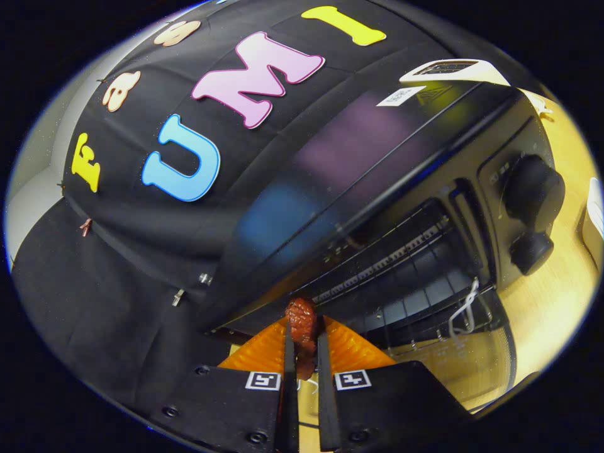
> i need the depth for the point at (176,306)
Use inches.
about 30.8in
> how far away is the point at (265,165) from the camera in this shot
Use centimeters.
about 63.2cm
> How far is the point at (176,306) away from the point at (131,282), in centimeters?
about 28.5cm
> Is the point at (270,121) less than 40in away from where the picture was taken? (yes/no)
yes
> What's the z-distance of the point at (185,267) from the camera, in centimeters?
about 82.7cm
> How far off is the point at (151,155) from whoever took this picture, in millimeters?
about 581mm
